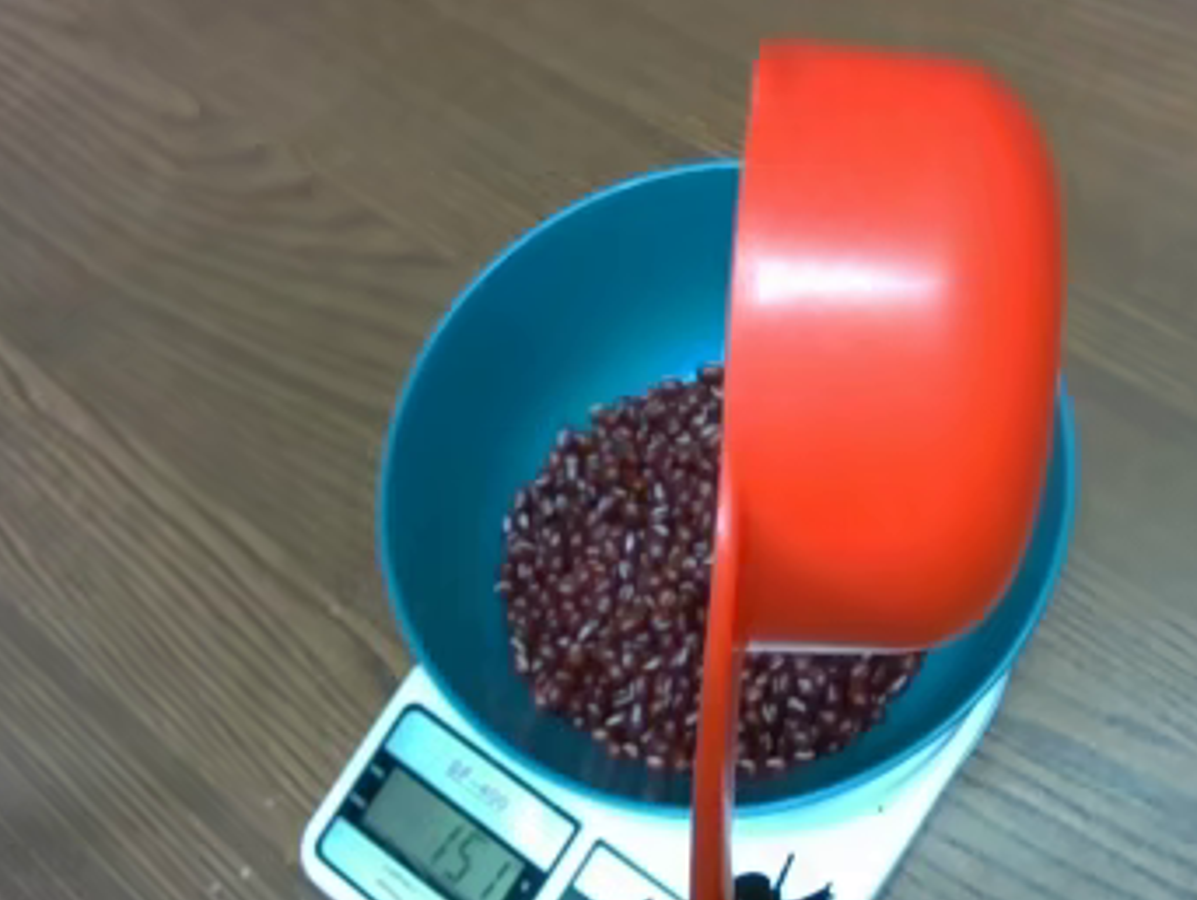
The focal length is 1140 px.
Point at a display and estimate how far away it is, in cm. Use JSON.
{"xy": [414, 821], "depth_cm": 34.0}
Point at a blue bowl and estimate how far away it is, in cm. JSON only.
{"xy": [593, 313], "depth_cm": 32.0}
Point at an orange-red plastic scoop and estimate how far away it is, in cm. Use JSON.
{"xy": [894, 292], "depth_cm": 10.0}
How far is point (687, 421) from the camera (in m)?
0.336
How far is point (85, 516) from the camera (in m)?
0.407
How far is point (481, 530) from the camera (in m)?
0.312
